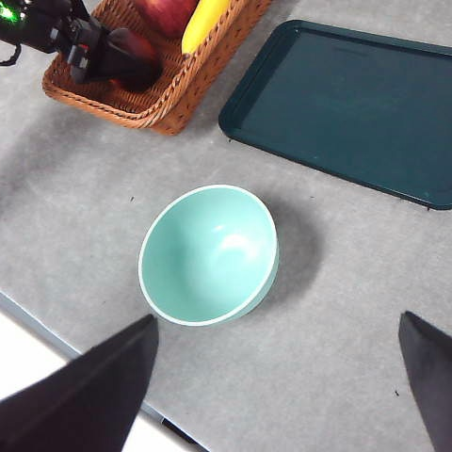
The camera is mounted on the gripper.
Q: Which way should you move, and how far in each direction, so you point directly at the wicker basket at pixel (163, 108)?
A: Left 11.2 centimetres, then up 2.8 centimetres.
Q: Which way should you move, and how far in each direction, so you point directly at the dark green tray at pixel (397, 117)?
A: Right 11.2 centimetres, then up 2.2 centimetres.
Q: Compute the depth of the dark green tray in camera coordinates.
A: Approximately 40.1 centimetres.
